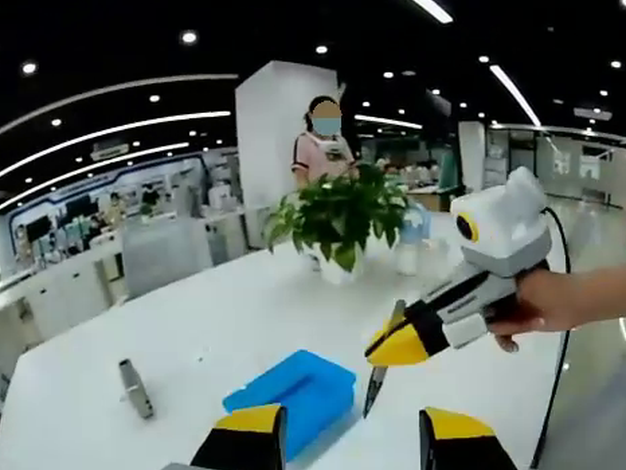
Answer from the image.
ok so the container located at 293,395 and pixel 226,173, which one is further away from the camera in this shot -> pixel 226,173
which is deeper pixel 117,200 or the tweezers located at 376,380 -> pixel 117,200
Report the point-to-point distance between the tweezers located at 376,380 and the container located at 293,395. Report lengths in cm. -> 23.5 cm
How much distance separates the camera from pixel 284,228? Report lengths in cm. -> 75.6 cm
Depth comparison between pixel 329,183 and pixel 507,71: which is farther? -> pixel 507,71
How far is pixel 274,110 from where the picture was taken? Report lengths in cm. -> 292.6 cm
